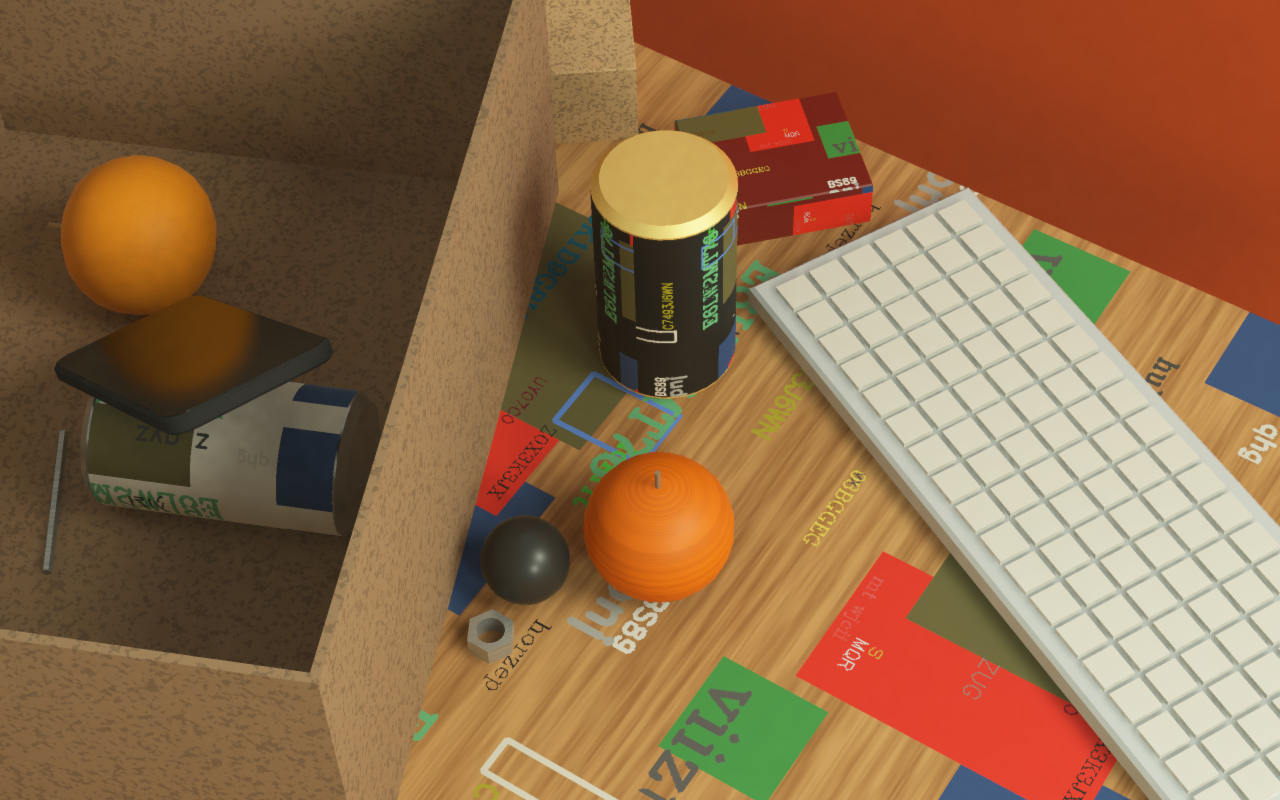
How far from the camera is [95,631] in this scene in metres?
1.058

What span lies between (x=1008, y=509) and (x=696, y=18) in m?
0.694

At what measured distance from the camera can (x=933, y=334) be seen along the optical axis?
1134 millimetres

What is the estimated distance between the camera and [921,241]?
1170 mm

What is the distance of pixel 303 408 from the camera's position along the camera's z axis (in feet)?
3.441

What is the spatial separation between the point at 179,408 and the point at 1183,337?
19.34 inches

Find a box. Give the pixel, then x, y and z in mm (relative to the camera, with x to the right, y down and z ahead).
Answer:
(592, 70), at (-24, -166, 1200)

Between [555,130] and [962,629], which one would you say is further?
[555,130]

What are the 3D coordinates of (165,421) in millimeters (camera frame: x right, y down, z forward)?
(-189, 9, 948)

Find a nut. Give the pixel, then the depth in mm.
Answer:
(489,624), 1053 mm

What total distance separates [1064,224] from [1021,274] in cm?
46.4

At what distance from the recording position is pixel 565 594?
106.8 cm

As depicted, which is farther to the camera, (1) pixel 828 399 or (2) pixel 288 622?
(1) pixel 828 399

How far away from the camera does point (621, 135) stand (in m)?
1.237

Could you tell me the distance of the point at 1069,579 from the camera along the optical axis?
41.22 inches

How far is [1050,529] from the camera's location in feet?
3.490

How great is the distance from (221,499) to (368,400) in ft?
0.257

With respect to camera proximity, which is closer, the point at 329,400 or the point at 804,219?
the point at 329,400

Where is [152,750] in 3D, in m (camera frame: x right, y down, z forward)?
(-0.186, 0.134, 0.908)
